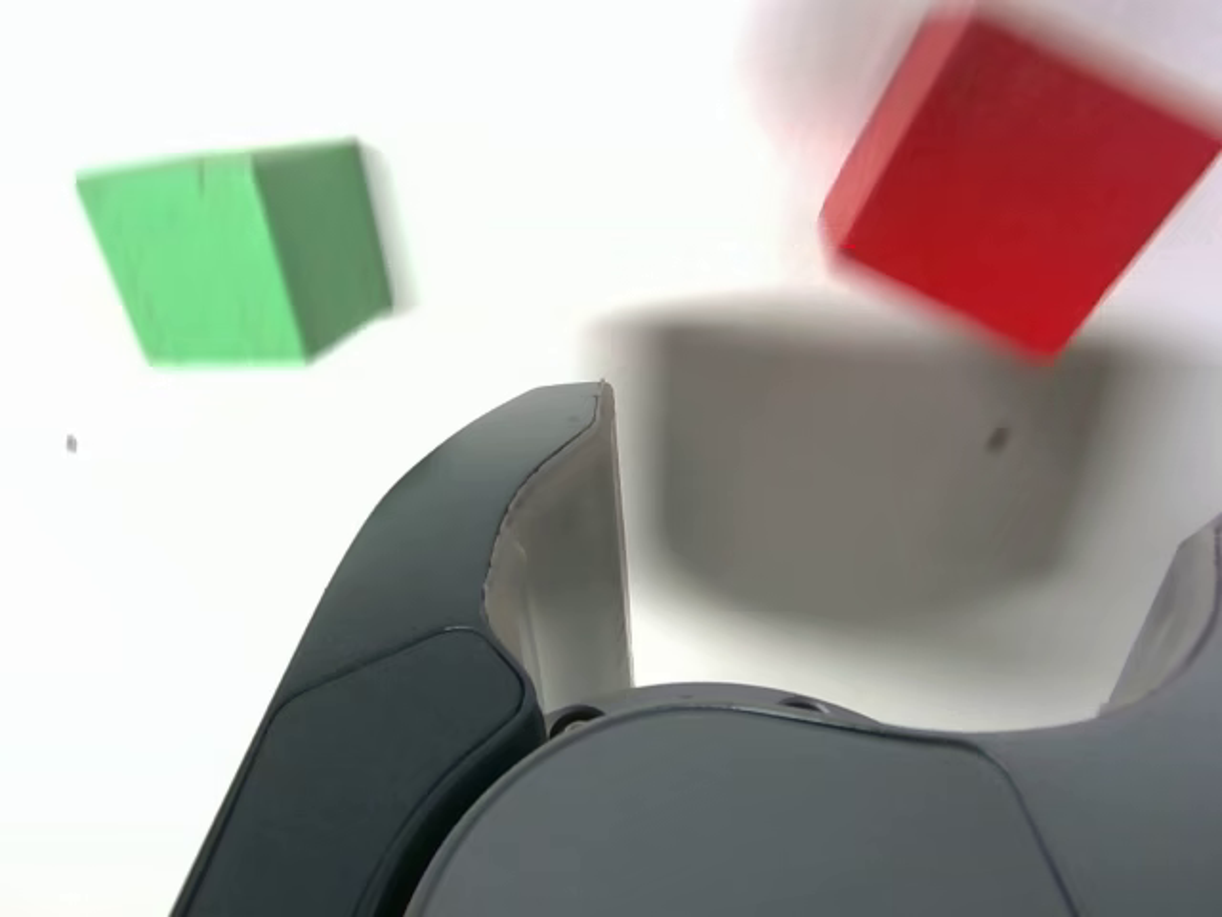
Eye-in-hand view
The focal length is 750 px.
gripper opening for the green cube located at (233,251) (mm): 55
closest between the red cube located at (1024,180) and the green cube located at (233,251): red cube
